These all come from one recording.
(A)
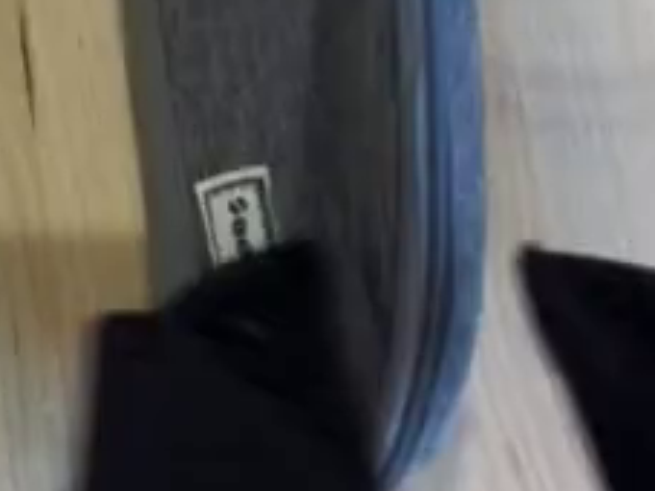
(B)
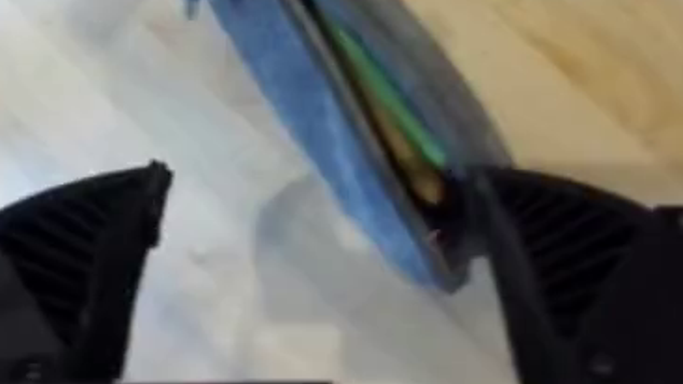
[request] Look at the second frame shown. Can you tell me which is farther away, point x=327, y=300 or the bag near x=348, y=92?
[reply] point x=327, y=300
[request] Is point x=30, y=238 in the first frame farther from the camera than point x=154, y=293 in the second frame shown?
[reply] no
